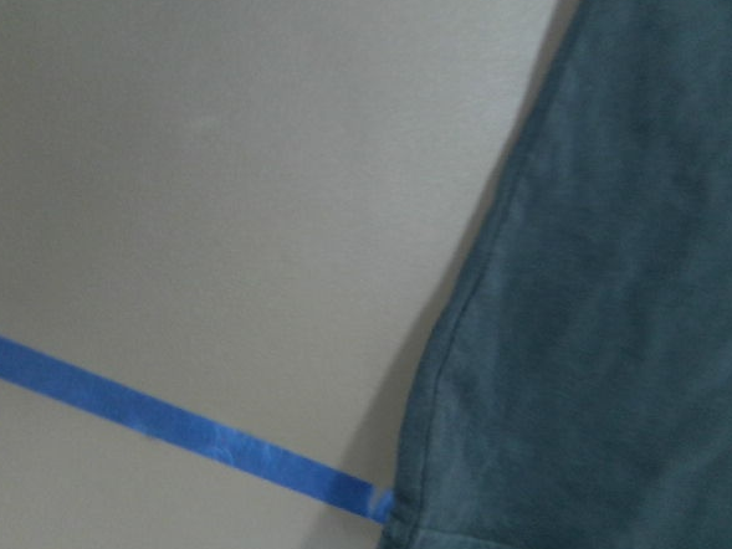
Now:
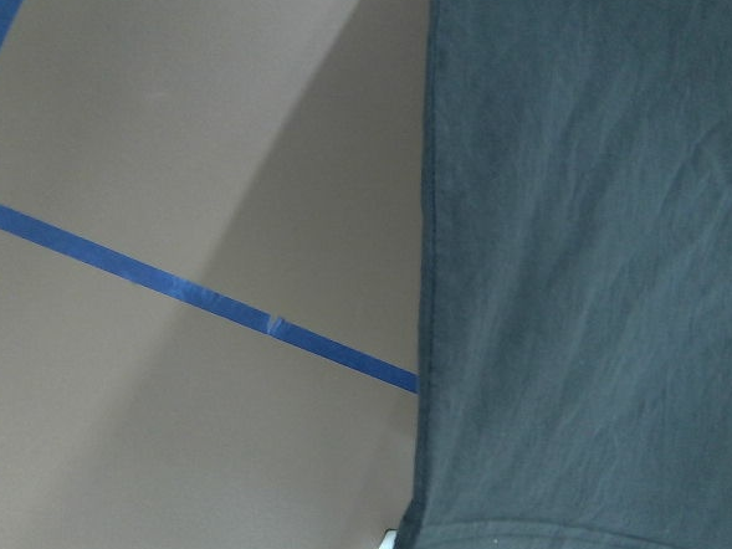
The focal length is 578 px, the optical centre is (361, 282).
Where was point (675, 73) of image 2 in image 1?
out of view
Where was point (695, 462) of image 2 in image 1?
out of view
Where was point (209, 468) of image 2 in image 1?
out of view
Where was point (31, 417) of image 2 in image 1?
out of view
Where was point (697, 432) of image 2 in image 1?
out of view
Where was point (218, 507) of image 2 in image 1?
out of view
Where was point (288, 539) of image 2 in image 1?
out of view
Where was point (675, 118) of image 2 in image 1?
out of view
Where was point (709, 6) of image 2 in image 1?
out of view
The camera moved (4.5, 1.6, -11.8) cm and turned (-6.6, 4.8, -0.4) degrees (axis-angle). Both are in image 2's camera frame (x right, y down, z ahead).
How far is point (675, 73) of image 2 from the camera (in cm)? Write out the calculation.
In image 1: out of view, so can't triangulate
Depth by eye: about 28.3 cm
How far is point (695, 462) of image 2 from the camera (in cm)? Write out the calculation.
In image 1: out of view, so can't triangulate
Depth by eye: about 33.4 cm
